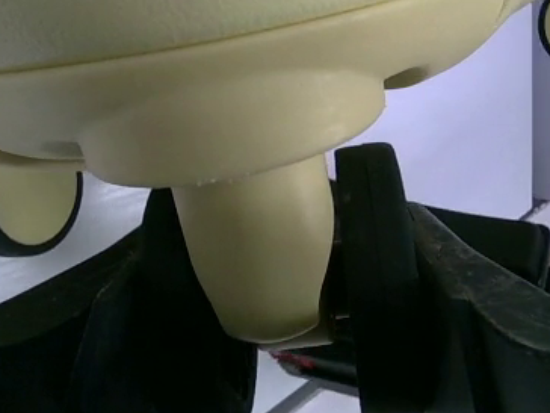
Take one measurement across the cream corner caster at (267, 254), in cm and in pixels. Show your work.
Actual size ≈ 2.5 cm
Edge pixels: (195, 271), (331, 240)
Size in the image = √((331 − 195)² + (271 − 240)²) = 139 px
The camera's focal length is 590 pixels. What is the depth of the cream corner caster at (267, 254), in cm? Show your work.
Depth = focal length × actual size ÷ size in the image = 590 × 2.5 ÷ 139 = 10.6 cm
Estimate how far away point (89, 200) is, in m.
0.290
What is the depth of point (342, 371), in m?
0.216
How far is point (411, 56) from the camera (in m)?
0.089
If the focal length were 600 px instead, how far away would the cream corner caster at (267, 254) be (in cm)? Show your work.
Depth = focal length × actual size ÷ size in the image = 600 × 2.5 ÷ 139 = 10.8 cm
